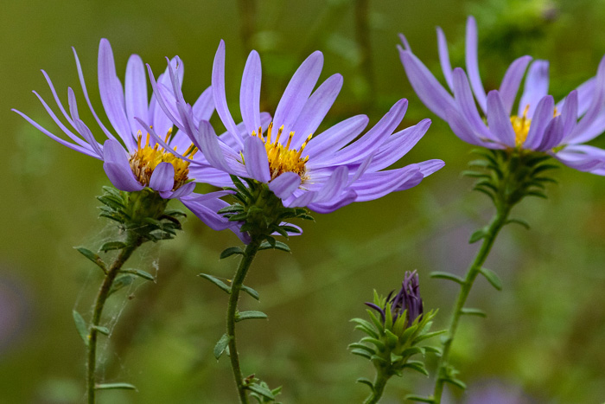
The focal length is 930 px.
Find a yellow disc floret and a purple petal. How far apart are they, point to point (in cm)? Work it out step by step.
Yellow disc floret: at (157, 157), depth ≈ 12.4 cm
Purple petal: at (113, 94), depth ≈ 12.3 cm
Offset across the image ≈ 1.0 cm
Depth offset = 12.4 − 12.3 = 0.1 cm
Distance = √(offset across the image² + depth offset²) = √(1.0² + 0.1²) = 1.0 cm
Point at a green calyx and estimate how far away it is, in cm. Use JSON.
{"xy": [510, 175], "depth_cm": 13.3}
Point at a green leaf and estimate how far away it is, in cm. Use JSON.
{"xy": [114, 387], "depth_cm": 11.2}
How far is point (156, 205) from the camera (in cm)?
11.4
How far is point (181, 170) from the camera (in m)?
0.122
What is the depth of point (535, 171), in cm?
13.3
